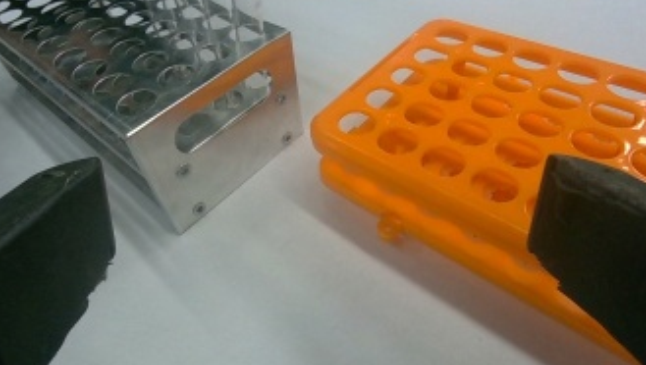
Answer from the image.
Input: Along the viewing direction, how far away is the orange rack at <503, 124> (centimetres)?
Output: 19.7 centimetres
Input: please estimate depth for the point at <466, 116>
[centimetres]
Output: 20.2 centimetres
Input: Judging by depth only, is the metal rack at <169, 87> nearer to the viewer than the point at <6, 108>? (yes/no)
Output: Yes
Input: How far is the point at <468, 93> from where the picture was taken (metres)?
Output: 0.213 metres
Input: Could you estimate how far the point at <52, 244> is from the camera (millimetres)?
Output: 64 millimetres
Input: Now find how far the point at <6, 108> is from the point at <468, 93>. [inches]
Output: 13.4 inches
